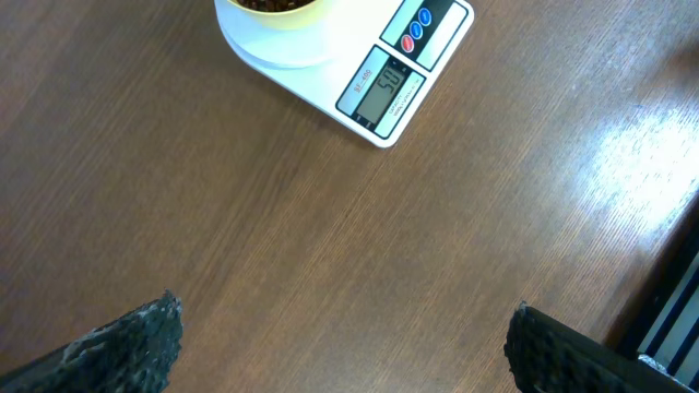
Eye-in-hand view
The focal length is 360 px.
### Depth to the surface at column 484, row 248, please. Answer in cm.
31.8 cm

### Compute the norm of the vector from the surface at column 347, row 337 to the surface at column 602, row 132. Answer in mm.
296 mm

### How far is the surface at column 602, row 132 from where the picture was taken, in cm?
31.8 cm

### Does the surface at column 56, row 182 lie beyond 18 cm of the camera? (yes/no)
Yes

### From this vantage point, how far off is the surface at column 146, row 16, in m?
0.355 m

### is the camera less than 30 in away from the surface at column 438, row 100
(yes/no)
Yes

